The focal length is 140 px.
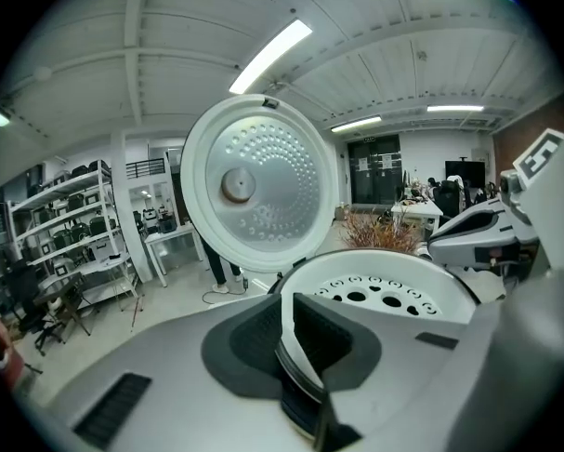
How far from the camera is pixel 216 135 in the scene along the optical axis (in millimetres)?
143

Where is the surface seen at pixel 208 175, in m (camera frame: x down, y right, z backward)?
(-0.058, -0.085, -0.146)

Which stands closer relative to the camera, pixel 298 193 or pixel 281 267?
pixel 281 267

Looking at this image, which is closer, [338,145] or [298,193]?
[298,193]

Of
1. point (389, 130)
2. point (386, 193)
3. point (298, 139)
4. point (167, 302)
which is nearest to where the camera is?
point (298, 139)

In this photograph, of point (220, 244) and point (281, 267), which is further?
point (281, 267)

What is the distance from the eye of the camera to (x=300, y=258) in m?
0.221

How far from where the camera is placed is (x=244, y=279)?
1.854m

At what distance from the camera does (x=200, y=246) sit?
2.092 metres

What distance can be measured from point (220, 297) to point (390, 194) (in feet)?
17.382

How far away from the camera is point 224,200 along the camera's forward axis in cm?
16.1

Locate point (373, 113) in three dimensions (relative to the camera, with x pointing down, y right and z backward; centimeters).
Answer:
(-253.2, 201.3, -225.5)

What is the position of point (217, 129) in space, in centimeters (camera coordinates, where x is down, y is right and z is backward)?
(-11.6, -7.8, -14.1)

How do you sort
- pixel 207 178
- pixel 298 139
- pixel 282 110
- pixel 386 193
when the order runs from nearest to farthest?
pixel 207 178 < pixel 282 110 < pixel 298 139 < pixel 386 193

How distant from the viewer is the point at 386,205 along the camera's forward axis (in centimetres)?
406.9

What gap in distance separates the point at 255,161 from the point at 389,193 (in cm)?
525.8

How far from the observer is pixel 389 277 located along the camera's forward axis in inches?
6.35

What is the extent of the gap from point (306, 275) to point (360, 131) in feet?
15.939

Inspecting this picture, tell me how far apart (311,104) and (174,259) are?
4330 millimetres

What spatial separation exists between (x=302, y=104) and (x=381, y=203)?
3947 mm

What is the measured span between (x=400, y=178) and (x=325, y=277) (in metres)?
5.147

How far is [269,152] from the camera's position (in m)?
0.193

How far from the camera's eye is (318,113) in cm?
270.3
